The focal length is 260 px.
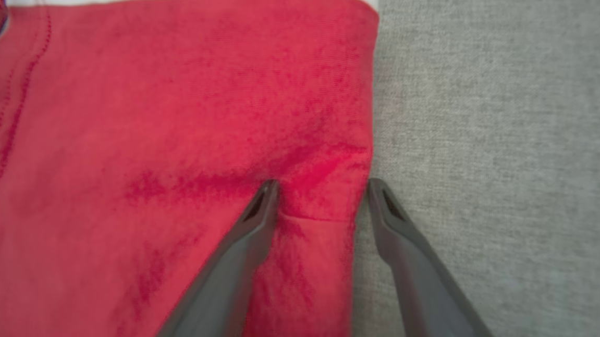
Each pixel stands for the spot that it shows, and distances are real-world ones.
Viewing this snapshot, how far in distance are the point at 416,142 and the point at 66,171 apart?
158mm

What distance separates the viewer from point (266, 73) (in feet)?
0.355

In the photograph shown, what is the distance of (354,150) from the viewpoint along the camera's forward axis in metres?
0.094

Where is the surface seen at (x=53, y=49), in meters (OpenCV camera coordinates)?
(-0.142, -0.068, 0.147)

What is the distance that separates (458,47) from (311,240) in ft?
0.319

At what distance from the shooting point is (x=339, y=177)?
0.095m

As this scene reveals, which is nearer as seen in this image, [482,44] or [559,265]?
[559,265]

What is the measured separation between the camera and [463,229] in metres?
0.083

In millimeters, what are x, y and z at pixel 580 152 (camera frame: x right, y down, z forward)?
(93, -5, 77)

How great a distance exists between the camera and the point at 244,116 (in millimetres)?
111

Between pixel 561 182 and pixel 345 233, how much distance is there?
0.073 metres

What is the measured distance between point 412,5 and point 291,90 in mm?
70

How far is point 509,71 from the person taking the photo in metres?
0.091

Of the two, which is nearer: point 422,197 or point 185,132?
point 422,197

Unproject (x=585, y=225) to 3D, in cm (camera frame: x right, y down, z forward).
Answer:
(8.9, 1.8, 7.2)

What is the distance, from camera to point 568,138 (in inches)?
3.12

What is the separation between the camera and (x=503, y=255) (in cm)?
7.8

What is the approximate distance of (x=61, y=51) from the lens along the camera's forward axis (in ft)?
0.476

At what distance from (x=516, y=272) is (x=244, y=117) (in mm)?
112

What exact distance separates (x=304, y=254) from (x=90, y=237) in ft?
0.320

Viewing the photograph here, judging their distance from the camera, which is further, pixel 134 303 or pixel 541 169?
pixel 134 303
